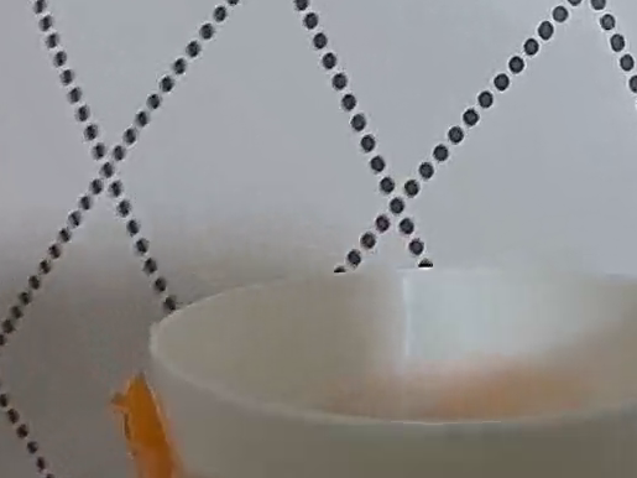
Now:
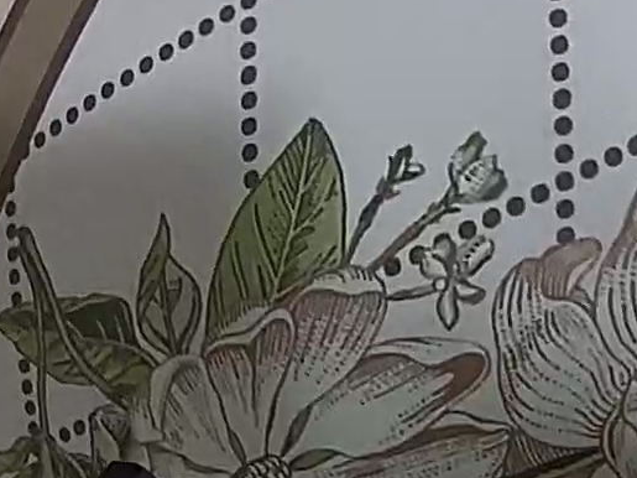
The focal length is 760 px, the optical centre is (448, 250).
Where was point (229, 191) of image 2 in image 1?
out of view
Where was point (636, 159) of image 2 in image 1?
out of view
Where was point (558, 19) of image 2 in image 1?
out of view
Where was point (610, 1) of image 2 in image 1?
out of view
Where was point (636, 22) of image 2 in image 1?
out of view
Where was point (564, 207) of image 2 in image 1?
out of view
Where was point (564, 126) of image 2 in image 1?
out of view
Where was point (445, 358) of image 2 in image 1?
out of view
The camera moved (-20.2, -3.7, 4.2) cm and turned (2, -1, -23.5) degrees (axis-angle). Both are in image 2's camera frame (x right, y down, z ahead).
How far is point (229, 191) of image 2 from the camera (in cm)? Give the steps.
Match in image 1: out of view, so can't triangulate
Depth by eye ≈ 14.2 cm
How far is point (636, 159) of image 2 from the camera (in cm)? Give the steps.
Match in image 1: out of view, so can't triangulate
Depth by eye ≈ 13.4 cm
